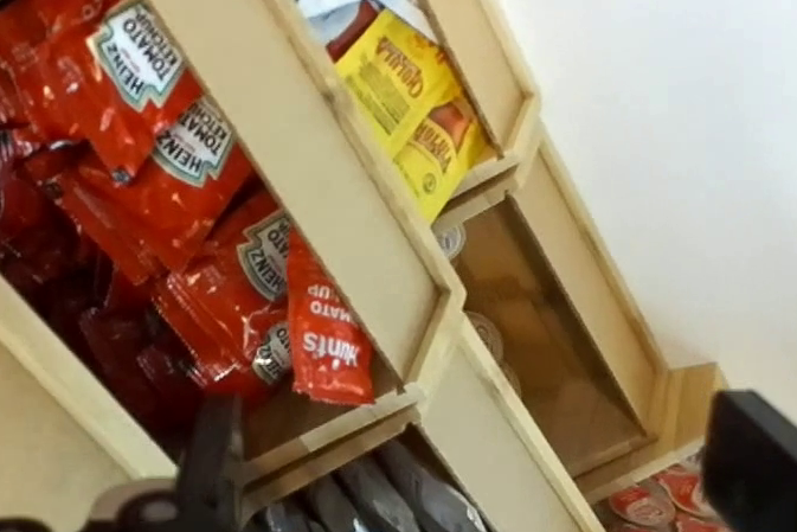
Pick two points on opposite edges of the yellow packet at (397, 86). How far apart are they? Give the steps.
Real size ≈ 3.7 cm
Opposite edges: (353, 45), (426, 113)
Size in the image = √((426 − 353)² + (113 − 45)²) = 100 px
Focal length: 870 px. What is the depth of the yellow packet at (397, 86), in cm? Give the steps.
Distance = focal length × real size / size in the image = 870 × 3.7 / 100 = 32.2 cm
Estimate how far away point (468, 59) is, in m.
0.319
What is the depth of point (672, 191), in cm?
37.9
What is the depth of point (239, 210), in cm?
24.3
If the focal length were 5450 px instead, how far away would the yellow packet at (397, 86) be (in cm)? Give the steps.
Distance = focal length × real size / size in the image = 5450 × 3.7 / 100 = 201.7 cm
